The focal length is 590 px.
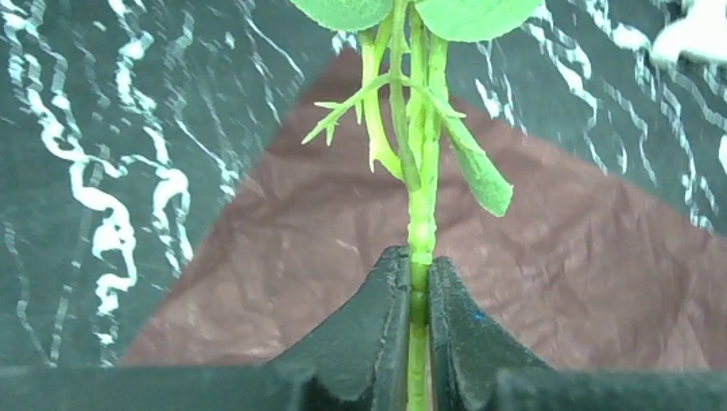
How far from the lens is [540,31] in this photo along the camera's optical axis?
0.42 metres

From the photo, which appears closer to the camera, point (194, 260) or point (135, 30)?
point (194, 260)

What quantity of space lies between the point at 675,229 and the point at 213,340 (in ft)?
1.02

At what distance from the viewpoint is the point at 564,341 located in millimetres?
360

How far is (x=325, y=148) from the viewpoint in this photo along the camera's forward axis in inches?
15.27

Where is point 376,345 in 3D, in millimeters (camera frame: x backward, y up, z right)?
(-87, -21, 2)

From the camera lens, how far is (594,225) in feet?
1.25

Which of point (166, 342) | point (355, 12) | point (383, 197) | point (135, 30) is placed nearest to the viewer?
point (355, 12)

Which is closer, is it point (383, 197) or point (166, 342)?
point (166, 342)

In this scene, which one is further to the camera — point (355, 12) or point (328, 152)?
point (328, 152)

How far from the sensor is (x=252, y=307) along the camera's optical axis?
1.190ft

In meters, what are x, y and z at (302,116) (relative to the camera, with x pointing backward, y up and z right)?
(-0.395, 0.059, -0.039)

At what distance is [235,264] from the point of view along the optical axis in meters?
0.37

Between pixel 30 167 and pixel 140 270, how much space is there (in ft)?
0.32

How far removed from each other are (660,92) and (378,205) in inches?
9.02

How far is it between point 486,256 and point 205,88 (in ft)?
0.71

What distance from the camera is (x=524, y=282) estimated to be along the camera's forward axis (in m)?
0.37

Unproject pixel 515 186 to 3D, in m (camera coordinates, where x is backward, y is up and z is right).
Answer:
(-0.387, 0.013, 0.104)

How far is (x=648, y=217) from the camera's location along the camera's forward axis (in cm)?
38.3

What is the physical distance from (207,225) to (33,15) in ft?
0.63

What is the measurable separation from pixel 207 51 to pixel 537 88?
0.762ft

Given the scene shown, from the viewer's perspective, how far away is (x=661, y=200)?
1.271 feet

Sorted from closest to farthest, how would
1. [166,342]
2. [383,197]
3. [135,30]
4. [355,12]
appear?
[355,12] → [166,342] → [383,197] → [135,30]
